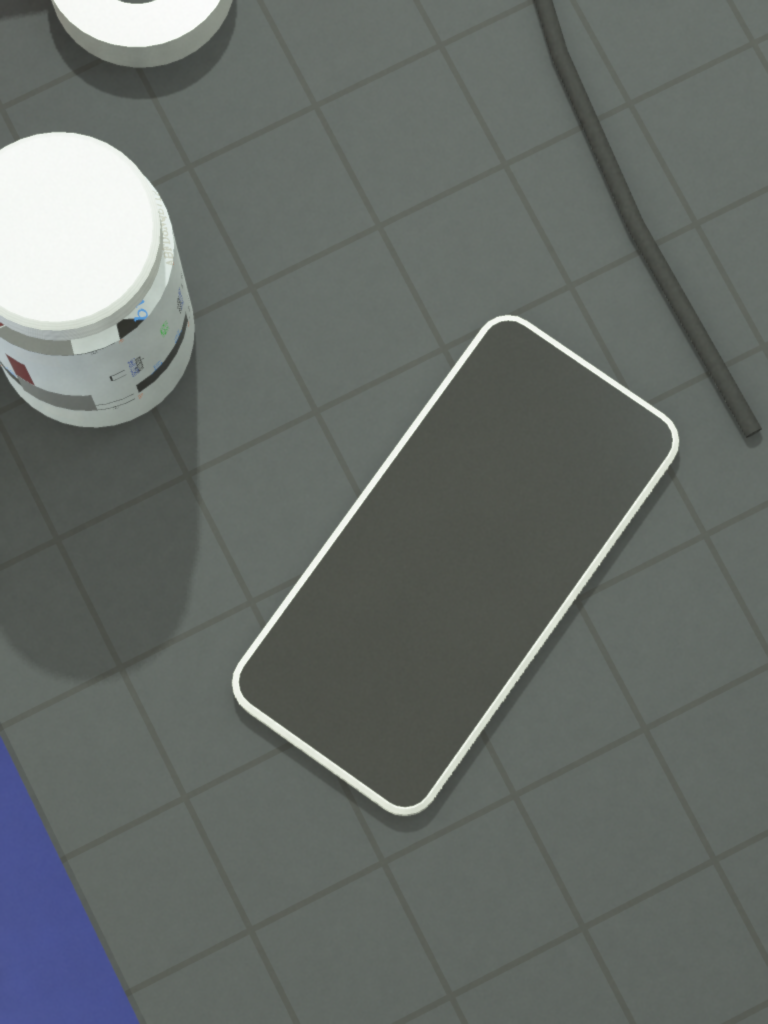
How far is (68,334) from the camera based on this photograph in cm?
81.7

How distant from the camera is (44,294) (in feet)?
2.66

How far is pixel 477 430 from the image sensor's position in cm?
91.4

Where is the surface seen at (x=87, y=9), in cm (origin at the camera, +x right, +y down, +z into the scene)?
(-9.4, -15.9, 93.1)

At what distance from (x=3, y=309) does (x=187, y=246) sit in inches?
5.25

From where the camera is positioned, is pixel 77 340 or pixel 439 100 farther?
pixel 439 100

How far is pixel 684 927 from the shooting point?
2.926 feet

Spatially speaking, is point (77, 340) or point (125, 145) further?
point (125, 145)

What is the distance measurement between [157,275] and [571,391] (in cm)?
15.3

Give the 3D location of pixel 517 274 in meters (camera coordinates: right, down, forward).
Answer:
(0.042, -0.076, 0.933)

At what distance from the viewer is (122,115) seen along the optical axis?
94.4cm

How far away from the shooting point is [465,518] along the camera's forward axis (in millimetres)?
909

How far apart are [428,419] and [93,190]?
0.15m

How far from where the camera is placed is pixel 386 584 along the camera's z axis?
35.61 inches

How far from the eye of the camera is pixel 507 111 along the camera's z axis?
3.096 feet

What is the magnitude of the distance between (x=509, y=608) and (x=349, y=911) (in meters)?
0.10
